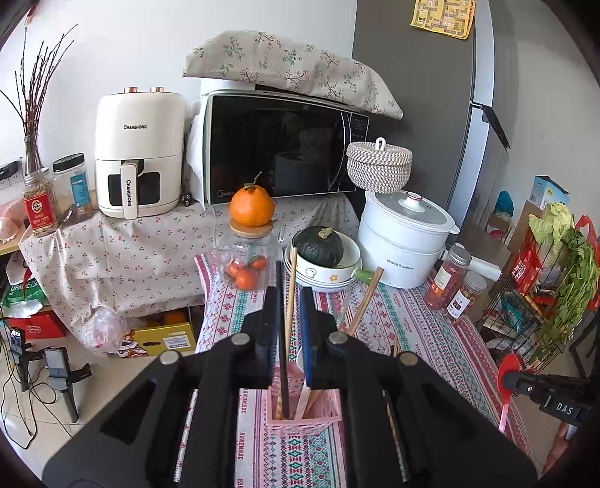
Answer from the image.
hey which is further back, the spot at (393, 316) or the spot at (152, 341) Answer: The spot at (152, 341).
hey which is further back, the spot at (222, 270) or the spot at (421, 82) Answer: The spot at (421, 82).
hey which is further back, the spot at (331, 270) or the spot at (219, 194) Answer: The spot at (219, 194).
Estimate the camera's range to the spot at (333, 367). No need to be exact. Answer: Around 7 cm.
